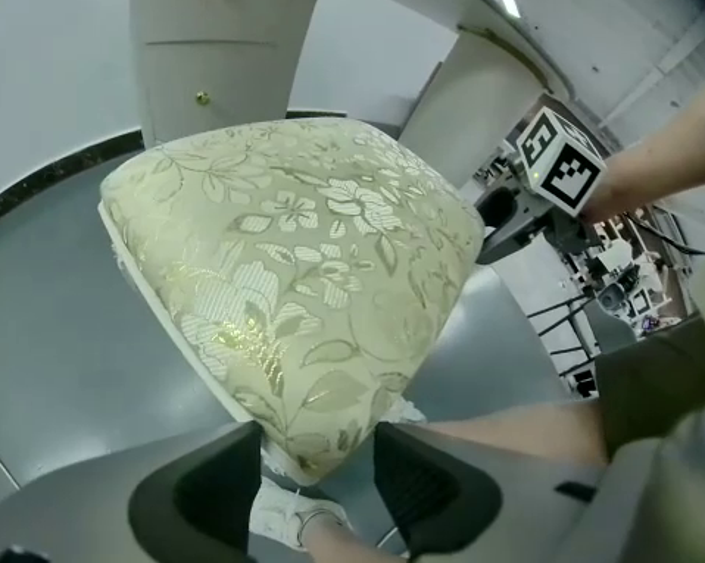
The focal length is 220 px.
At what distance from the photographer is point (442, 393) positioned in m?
0.604

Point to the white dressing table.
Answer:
(231, 31)

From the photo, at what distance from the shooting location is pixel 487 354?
0.768 m

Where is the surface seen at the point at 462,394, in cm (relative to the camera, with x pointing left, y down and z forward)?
(-36.5, 34.7, 62.8)

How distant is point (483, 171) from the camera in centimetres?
391.5

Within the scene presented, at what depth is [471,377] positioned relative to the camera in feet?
2.231

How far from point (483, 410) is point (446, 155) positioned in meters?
0.821

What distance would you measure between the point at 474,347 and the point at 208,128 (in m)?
1.007

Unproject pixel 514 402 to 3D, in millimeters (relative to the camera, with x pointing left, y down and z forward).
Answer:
(-649, 435, 701)

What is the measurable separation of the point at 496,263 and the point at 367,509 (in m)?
2.429

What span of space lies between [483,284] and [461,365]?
49.2cm

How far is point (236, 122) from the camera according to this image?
1.337ft

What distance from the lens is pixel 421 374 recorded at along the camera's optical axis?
0.608 meters

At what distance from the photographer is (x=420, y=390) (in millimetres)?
582

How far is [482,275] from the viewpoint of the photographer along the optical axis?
1.051 metres
